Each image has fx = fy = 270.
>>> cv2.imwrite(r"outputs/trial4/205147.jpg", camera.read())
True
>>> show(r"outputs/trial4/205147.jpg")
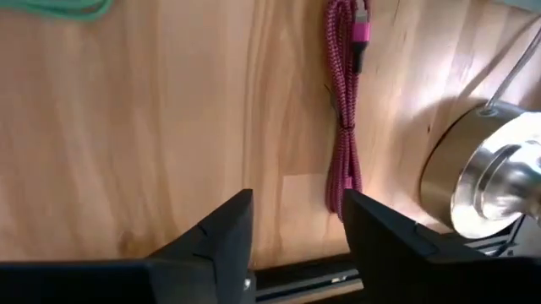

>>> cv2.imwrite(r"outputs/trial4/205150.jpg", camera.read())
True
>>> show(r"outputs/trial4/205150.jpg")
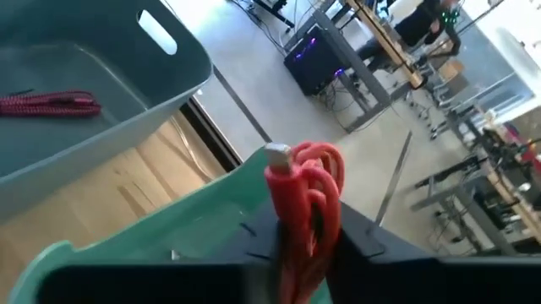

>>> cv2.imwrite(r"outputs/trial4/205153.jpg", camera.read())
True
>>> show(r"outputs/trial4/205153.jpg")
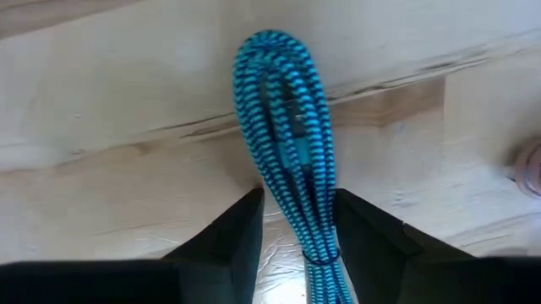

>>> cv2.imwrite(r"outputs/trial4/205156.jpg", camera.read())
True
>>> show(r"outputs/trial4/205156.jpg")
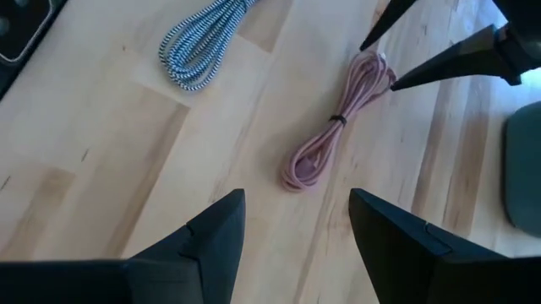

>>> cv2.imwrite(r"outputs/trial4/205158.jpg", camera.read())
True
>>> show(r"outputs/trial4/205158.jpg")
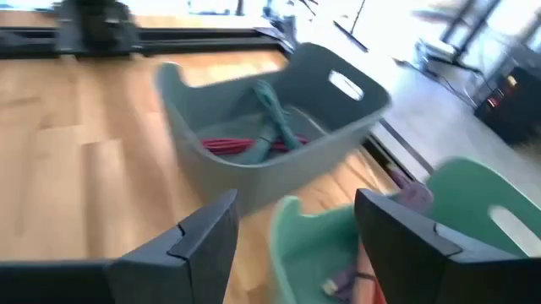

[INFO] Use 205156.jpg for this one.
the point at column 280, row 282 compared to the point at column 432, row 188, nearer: point at column 280, row 282
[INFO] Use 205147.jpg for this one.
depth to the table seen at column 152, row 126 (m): 0.16
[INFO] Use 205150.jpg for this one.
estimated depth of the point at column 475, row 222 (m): 2.92
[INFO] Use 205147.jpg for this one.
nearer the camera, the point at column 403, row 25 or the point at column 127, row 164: point at column 127, row 164
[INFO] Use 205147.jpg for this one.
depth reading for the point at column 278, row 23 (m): 0.16
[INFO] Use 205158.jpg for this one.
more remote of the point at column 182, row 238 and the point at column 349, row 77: point at column 349, row 77
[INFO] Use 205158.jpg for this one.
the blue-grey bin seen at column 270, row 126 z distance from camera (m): 0.41
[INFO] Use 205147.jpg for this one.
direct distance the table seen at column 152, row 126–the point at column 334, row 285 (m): 0.21
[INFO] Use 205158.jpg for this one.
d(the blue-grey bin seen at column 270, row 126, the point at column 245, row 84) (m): 0.07
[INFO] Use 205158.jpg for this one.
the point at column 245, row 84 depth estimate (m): 0.41
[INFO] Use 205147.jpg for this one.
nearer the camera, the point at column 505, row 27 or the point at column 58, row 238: point at column 58, row 238
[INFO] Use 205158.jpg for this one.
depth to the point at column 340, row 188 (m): 0.39
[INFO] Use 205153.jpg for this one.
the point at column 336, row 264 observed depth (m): 0.11
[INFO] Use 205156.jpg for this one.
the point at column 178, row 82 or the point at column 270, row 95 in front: point at column 178, row 82
